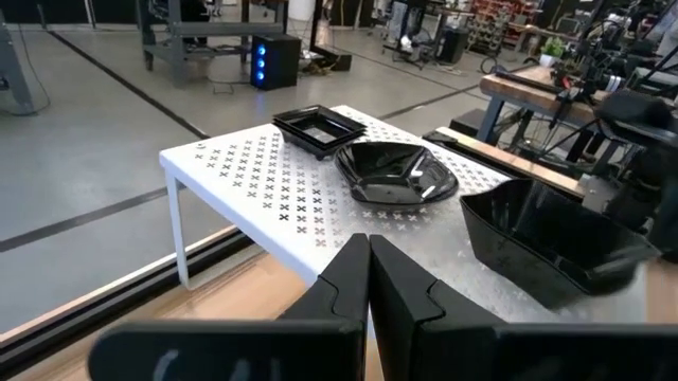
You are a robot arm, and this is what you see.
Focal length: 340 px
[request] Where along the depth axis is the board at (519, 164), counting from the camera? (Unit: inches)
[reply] about 29.1 inches
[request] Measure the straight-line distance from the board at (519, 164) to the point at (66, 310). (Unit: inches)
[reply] about 30.9 inches
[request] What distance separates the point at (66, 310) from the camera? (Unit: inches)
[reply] about 12.1 inches
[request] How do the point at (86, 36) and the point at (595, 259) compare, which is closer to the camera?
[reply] the point at (595, 259)
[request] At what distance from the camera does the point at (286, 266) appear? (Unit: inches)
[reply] about 8.4 inches
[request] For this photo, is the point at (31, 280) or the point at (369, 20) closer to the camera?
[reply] the point at (31, 280)
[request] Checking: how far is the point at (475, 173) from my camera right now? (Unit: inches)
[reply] about 12.9 inches
